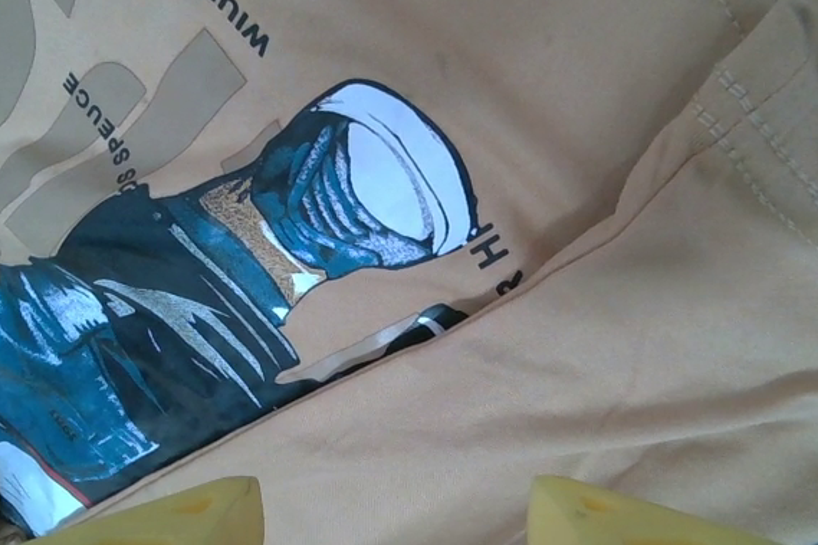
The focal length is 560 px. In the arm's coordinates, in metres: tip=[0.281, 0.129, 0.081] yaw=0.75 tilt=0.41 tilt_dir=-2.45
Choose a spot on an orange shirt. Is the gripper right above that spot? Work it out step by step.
Orange shirt: pixel (617, 122)
Where the gripper would land: (494, 326)
Error right in the image ~ 0.023 m
Error up in the image ~ 0.052 m
Image right, in the arm's axes = (cos(yaw), sin(yaw)) = (cos(0.75), sin(0.75)) = (0.732, 0.682)
Image up, in the arm's axes = (-sin(yaw), cos(yaw)) = (-0.682, 0.732)
Move = error right * image right + error up * image up = 0.023 * (0.732, 0.682) + 0.052 * (-0.682, 0.732) = (-0.019, 0.054) m
New position = tip + move = (0.281, 0.129) + (-0.019, 0.054) = (0.262, 0.183) m
Length of the move = sqrt((-0.019)**2 + 0.054**2) = 0.057 m
Lined up (within 0.02 m)? 0.057 >= 0.02, so no
